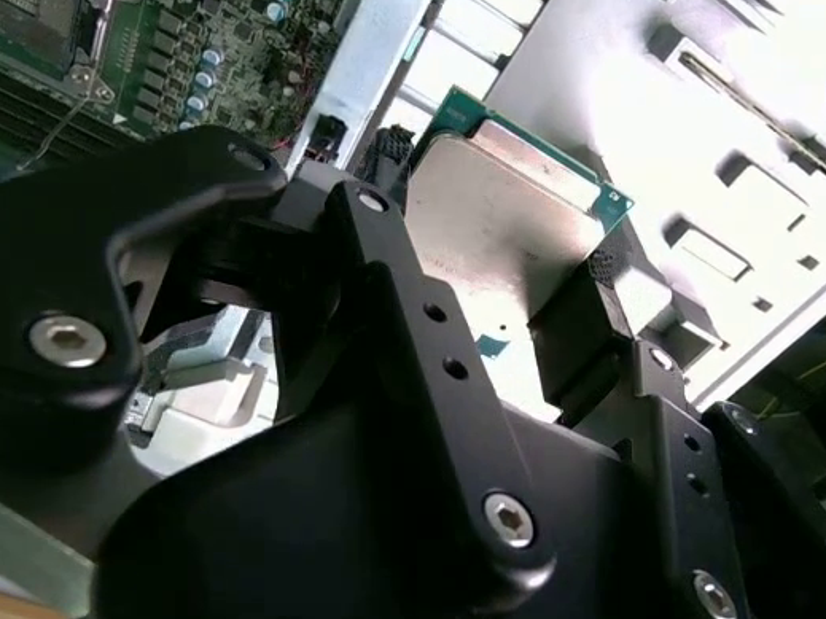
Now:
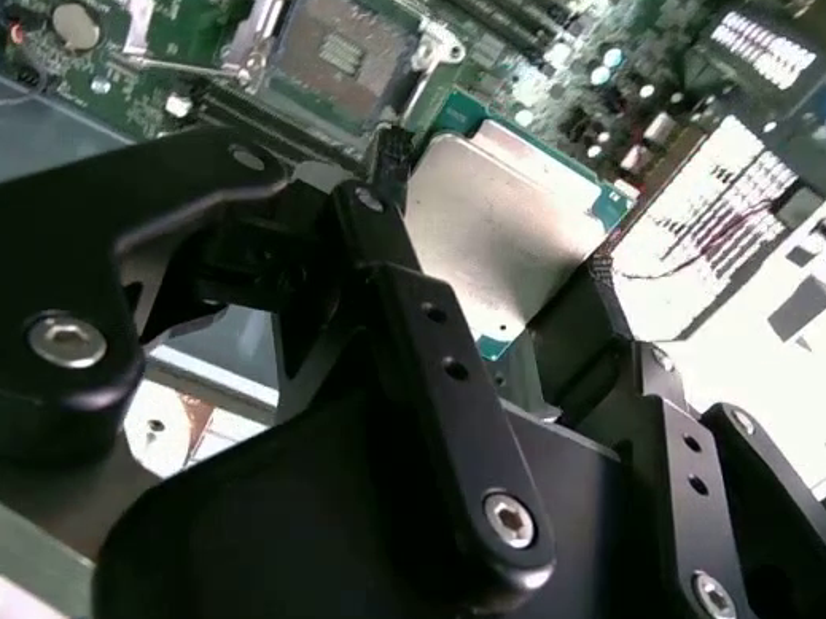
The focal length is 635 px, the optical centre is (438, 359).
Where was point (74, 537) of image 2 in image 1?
on the gripper
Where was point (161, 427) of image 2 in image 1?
out of view
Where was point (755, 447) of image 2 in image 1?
on the gripper
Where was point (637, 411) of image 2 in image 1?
on the gripper
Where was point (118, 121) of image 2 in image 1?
out of view
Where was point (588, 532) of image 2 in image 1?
on the gripper
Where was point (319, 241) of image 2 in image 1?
on the gripper
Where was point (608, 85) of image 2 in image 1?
[290, 22]
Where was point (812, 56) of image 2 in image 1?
out of view
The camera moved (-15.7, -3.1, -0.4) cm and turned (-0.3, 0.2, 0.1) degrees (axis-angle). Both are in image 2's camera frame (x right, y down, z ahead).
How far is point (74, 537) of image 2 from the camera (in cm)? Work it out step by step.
Same point in image 1: it moves with the camera, so can't triangulate
Estimated depth ≈ 6.0 cm
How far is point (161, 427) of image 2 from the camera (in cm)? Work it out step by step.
Same point in image 1: out of view, so can't triangulate
Estimated depth ≈ 47.5 cm
